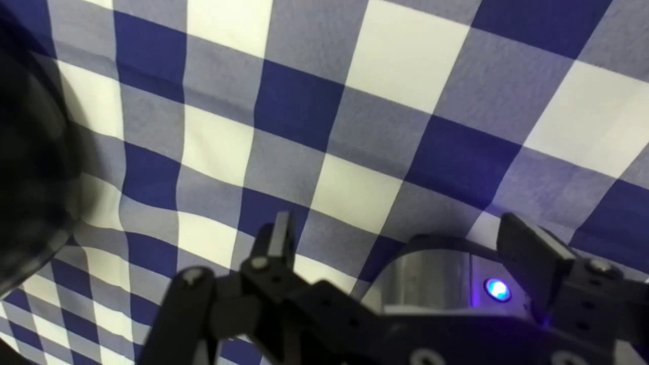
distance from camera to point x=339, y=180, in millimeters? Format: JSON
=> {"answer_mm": 220}
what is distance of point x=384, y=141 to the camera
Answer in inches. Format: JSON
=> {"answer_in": 7.8}
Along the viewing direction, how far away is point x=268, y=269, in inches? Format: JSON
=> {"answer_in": 4.4}
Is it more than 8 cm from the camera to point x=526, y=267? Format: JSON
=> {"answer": true}
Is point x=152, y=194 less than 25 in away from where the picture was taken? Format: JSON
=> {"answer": true}
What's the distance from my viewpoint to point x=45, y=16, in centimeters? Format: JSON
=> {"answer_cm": 21.9}
